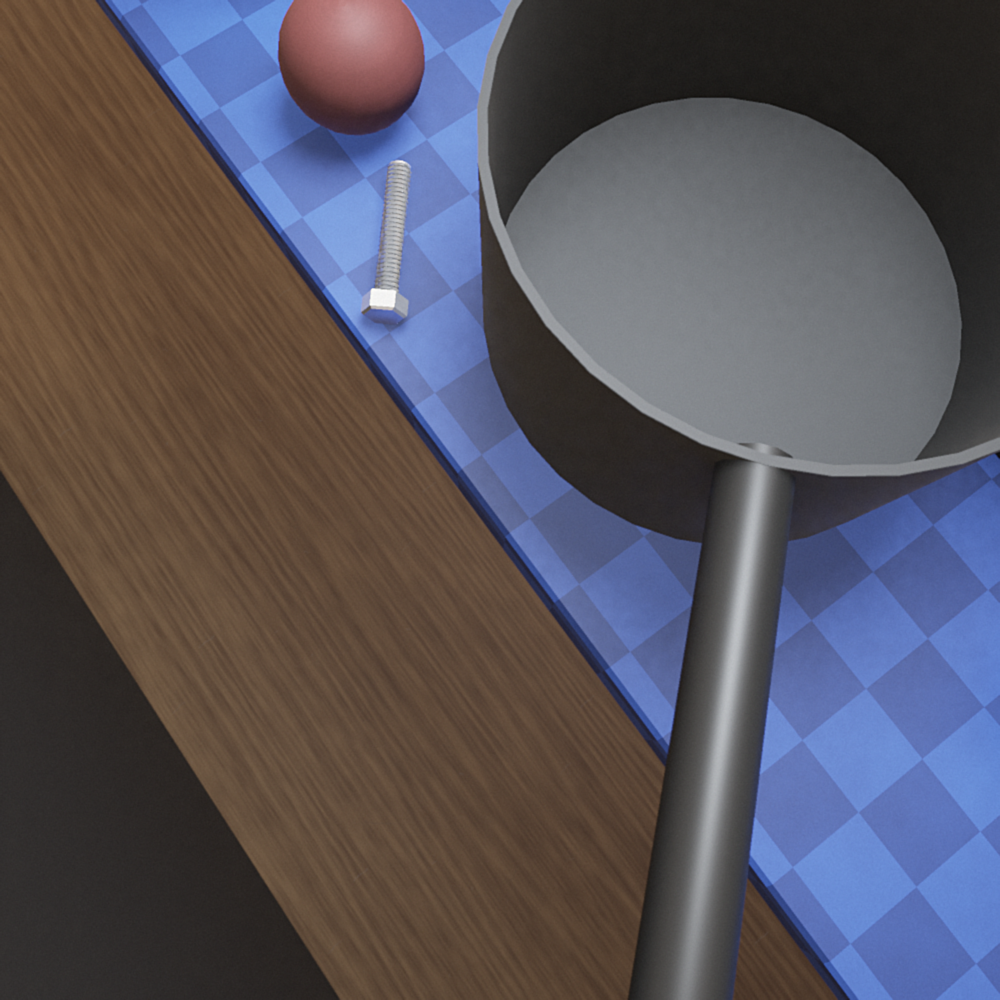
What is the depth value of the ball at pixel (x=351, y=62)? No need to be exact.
roughly 345 millimeters
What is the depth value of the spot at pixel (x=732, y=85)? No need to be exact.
roughly 391 millimeters
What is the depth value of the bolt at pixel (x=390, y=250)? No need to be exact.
roughly 369 millimeters
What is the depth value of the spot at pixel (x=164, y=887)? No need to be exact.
roughly 778 millimeters
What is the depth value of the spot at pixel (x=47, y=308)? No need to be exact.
roughly 1179 millimeters
